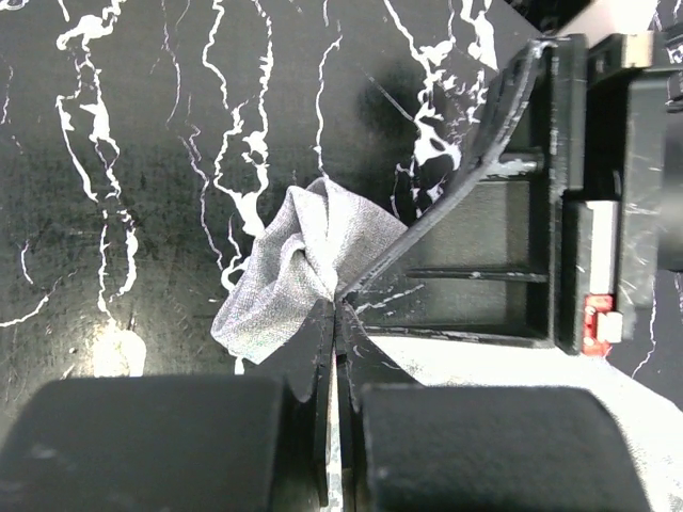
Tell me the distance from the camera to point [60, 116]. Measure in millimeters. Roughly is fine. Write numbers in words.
One hundred sixty-nine millimetres.
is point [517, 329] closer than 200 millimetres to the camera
Yes.
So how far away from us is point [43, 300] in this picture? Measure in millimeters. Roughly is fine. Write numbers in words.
One hundred sixty-seven millimetres.
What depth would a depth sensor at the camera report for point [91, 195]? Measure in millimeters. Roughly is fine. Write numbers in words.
One hundred seventy-two millimetres.
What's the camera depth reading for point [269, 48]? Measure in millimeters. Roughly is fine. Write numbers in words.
One hundred ninety-five millimetres.
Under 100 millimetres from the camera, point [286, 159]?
No.
